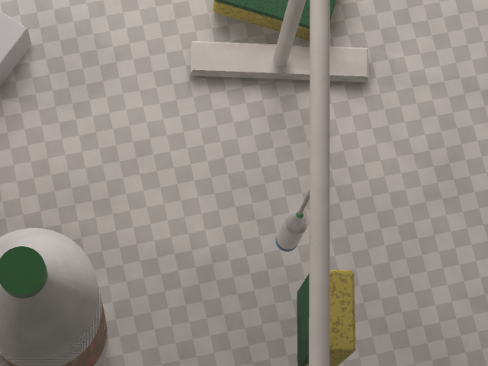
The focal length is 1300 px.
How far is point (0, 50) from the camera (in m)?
1.116
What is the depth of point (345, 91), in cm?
117.2
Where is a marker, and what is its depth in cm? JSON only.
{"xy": [291, 231], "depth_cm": 98.9}
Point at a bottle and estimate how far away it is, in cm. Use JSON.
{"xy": [49, 302], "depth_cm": 83.0}
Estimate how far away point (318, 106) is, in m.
0.852
